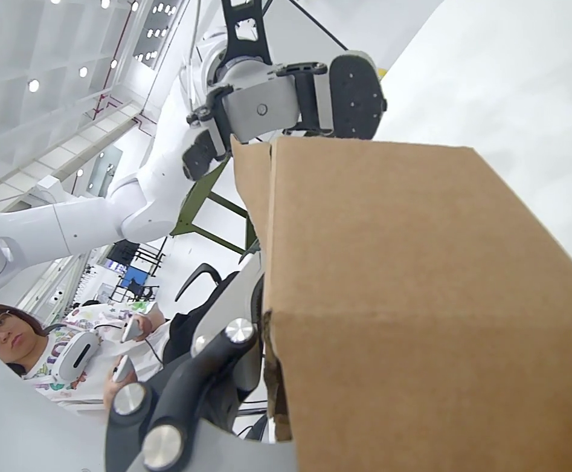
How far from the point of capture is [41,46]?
182.94 inches

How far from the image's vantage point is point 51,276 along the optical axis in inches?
199.68

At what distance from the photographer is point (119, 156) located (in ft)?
20.167

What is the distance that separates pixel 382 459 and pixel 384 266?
1.57 inches

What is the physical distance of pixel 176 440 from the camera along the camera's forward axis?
0.182ft

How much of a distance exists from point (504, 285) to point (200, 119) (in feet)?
0.673

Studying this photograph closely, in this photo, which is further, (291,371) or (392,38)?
(392,38)

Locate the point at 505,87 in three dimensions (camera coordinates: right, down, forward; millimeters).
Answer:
(233, -158, 293)

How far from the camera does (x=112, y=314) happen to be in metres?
0.960

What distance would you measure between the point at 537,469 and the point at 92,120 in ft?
26.573

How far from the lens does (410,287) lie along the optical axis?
0.209 ft

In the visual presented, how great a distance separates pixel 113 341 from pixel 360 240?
3.387 feet

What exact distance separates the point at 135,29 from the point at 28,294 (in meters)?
5.773

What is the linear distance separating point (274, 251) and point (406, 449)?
0.165 feet

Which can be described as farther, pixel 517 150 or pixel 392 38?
pixel 392 38

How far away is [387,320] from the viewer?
58 mm

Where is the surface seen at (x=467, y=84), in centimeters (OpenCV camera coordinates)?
(22.2, -18.6, 34.4)

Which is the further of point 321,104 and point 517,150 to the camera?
point 517,150

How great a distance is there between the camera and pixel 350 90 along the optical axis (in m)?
0.189

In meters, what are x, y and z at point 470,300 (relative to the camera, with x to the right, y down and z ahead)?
(0.041, 0.014, 0.061)

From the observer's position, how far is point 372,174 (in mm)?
101

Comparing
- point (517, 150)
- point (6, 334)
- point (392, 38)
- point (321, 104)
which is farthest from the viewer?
point (392, 38)

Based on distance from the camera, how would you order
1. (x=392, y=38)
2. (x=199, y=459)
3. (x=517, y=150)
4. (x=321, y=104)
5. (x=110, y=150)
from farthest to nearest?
(x=110, y=150) > (x=392, y=38) > (x=517, y=150) > (x=321, y=104) > (x=199, y=459)
